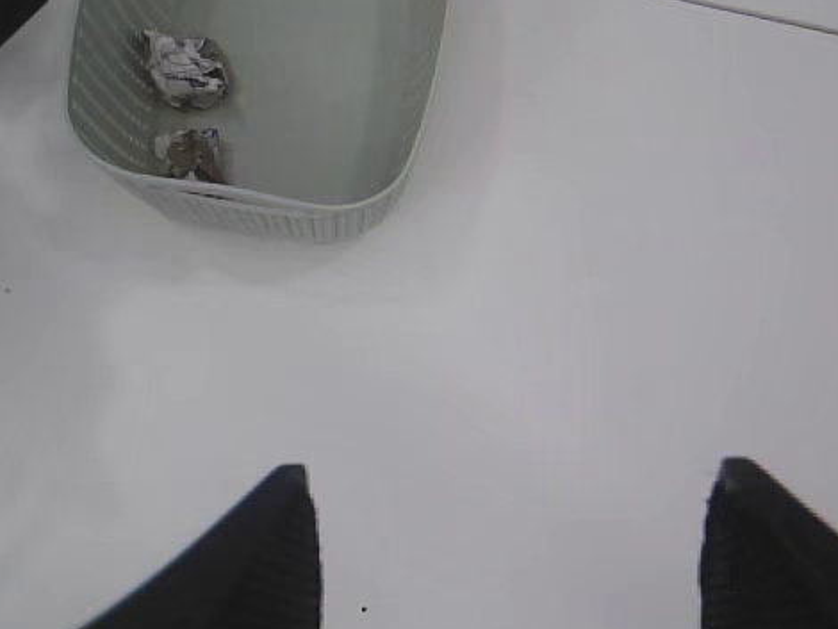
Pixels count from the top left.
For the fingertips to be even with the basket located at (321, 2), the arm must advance 0.428 m.
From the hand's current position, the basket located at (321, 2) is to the left.
